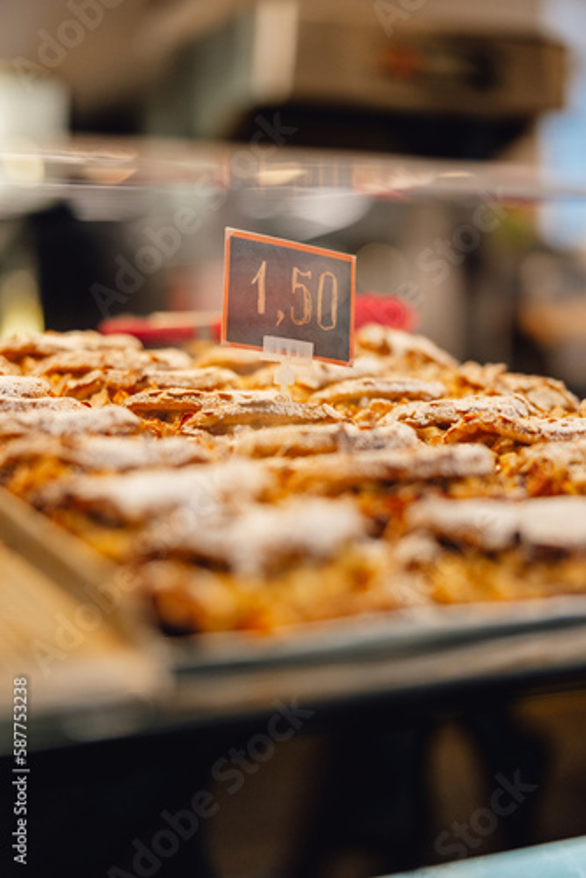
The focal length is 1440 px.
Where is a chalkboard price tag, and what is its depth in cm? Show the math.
Pixel: (288, 295)
Edges: (225, 266), (353, 325)
Apparent span = sqrt((353 - 225)^2 + (325 - 266)^2) = 141 px
Physical span ≈ 7.6 cm
Depth = focal length * physical span / apparent span = 1440 * 7.6 / 141 = 77.6 cm
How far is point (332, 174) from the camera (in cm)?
97.2
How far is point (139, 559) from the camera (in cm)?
55.7
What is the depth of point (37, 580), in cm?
57.5
